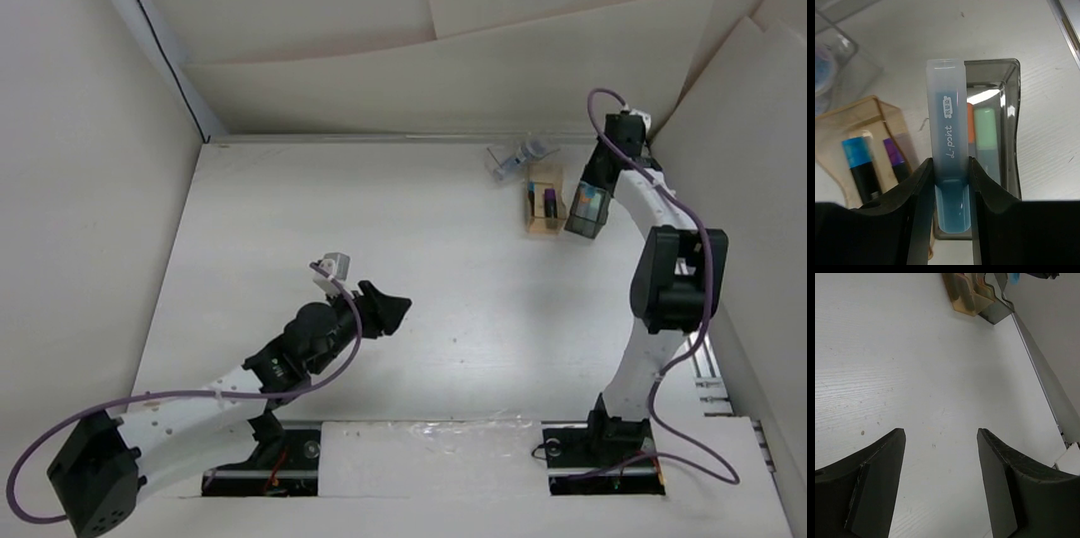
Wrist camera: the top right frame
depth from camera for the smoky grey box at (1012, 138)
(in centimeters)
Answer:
21.4cm
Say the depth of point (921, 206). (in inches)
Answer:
3.4in
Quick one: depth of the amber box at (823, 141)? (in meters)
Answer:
0.280m
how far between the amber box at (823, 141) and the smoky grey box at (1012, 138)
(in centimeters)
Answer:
22.9cm
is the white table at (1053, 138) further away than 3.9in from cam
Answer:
yes
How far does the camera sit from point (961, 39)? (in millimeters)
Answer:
257mm
